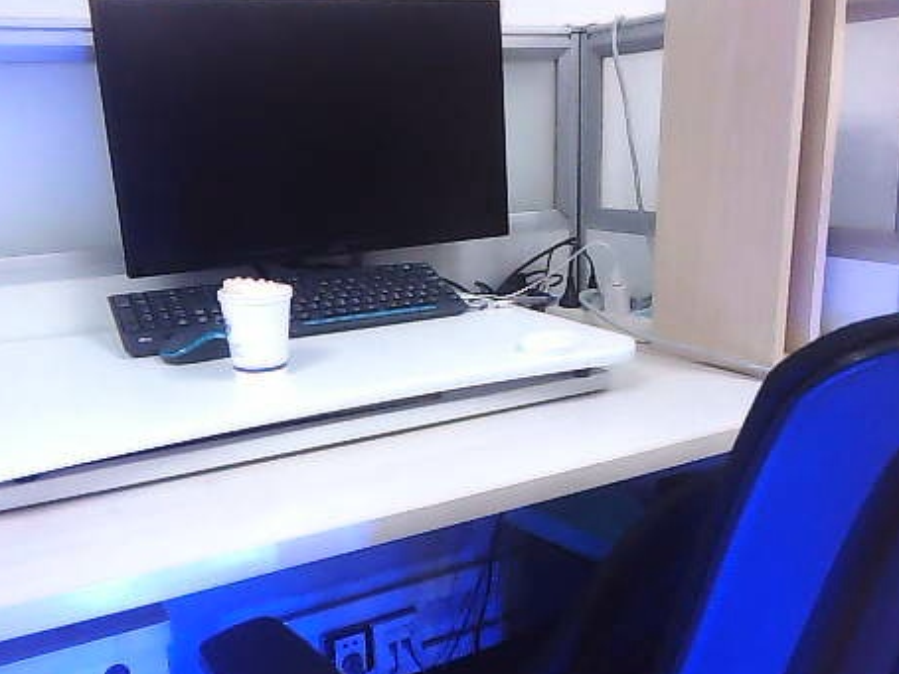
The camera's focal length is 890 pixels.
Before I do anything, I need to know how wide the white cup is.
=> Edge to edge, the white cup spans 6.9 cm.
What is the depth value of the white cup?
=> The camera sees the white cup at a depth of 93.9 cm.
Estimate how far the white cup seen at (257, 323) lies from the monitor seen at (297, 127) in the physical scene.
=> Straight-line distance, the monitor to the white cup: 37.8 cm.
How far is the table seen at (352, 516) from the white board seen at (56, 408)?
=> The real-world distance between the table and the white board is approximately 33.7 cm.
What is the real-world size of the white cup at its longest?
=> Tip to tip, the white cup measures about 9.9 cm.
